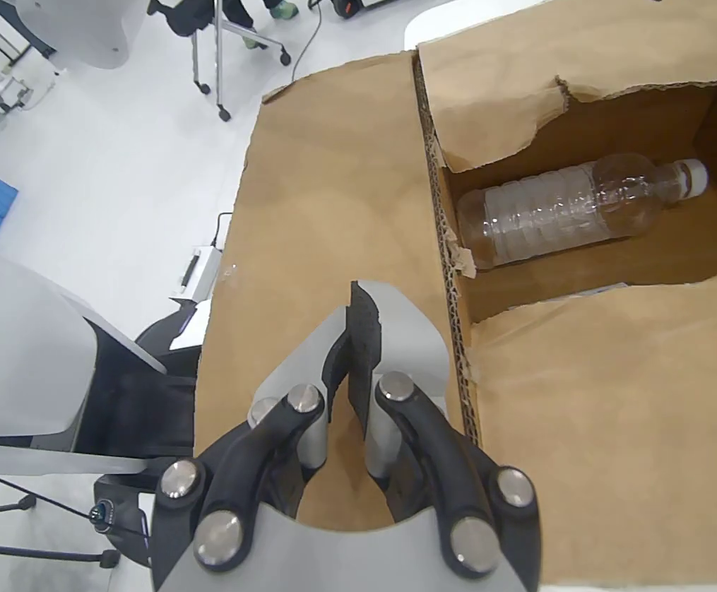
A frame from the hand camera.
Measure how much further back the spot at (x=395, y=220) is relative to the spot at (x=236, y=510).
by 10.6 centimeters
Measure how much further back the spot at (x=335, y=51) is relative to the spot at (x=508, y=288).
by 144.6 centimeters
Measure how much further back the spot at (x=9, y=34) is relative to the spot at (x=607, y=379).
by 391.3 centimeters
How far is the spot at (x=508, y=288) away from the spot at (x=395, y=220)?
I get 17.6 centimeters.
